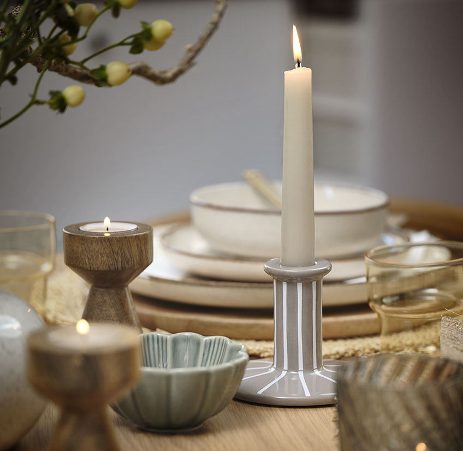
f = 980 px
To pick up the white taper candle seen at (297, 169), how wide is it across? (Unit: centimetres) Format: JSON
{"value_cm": 1.9}
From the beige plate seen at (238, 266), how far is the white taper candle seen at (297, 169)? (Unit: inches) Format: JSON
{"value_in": 5.9}
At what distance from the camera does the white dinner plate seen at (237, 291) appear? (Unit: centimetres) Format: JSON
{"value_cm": 77.8}
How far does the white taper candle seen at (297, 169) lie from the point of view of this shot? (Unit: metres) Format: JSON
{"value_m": 0.677}
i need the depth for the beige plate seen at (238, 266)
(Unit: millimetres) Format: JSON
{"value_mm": 804}
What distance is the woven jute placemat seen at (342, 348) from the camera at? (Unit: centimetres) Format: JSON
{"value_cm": 75.4}
